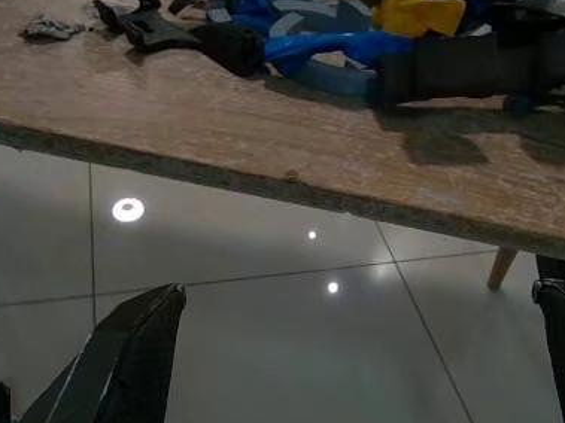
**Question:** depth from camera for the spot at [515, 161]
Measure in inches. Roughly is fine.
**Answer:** roughly 10 inches

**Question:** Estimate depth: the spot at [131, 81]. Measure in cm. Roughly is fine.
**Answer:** roughly 25 centimetres

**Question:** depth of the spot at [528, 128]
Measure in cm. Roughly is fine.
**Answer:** roughly 27 centimetres

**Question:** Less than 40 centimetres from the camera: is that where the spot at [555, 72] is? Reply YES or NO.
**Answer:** YES

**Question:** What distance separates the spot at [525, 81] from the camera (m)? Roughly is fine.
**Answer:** roughly 0.25 metres

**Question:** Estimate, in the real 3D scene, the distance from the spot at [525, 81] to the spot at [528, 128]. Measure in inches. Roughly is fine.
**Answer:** roughly 1 inch

